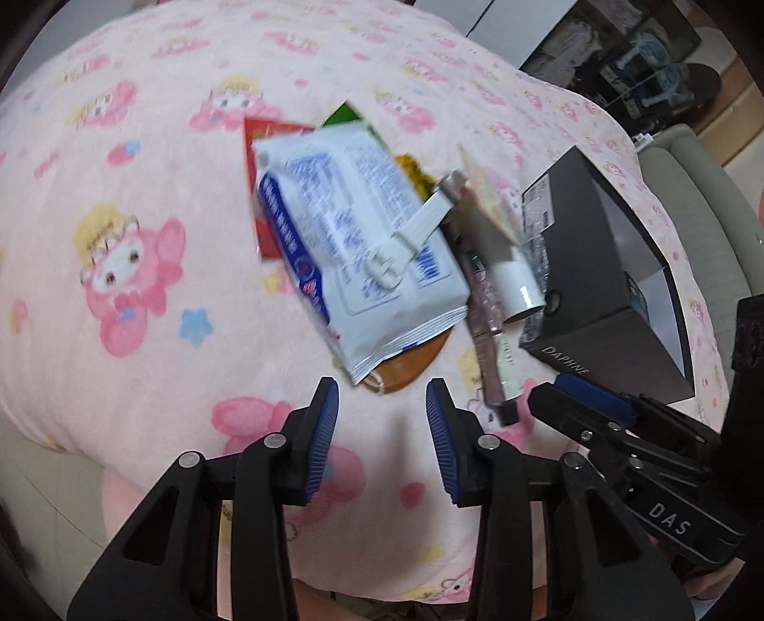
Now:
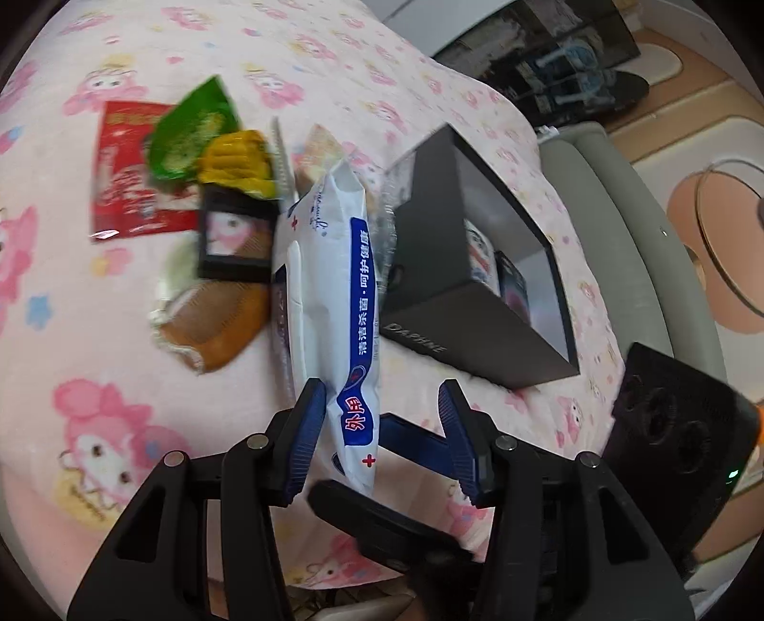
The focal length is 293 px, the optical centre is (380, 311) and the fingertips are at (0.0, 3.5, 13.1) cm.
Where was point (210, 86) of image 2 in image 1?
[346, 110]
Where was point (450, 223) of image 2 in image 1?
[600, 249]
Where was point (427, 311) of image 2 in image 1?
[583, 335]
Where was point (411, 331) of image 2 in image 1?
[564, 354]
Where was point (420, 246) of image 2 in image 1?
[573, 272]
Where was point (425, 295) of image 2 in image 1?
[584, 321]
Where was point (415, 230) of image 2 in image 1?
[565, 255]
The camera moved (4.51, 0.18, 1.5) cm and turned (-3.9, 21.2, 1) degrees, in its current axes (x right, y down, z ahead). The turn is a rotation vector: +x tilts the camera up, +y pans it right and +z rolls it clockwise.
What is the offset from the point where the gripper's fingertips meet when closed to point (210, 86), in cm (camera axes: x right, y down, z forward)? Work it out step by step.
In image 1: (346, 110)
Lens distortion: too large to triangulate
Depth ≈ 16.0 cm
Right of the camera ≈ -14.3 cm
Down from the camera ≈ -18.9 cm
From the fingertips = (right, down, depth) - fingertips = (-14.3, -18.9, 16.0) - (0.0, 3.5, 13.1) = (-14.3, -22.4, 2.9) cm
Would the fingertips close on that exact spot? no
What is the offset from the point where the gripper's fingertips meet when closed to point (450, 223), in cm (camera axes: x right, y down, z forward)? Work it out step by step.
In image 1: (600, 249)
Lens distortion: too large to triangulate
Depth ≈ 21.8 cm
Right of the camera ≈ 5.5 cm
Down from the camera ≈ -6.9 cm
From the fingertips = (right, down, depth) - fingertips = (5.5, -6.9, 21.8) - (0.0, 3.5, 13.1) = (5.5, -10.4, 8.7) cm
Would the fingertips close on that exact spot? no
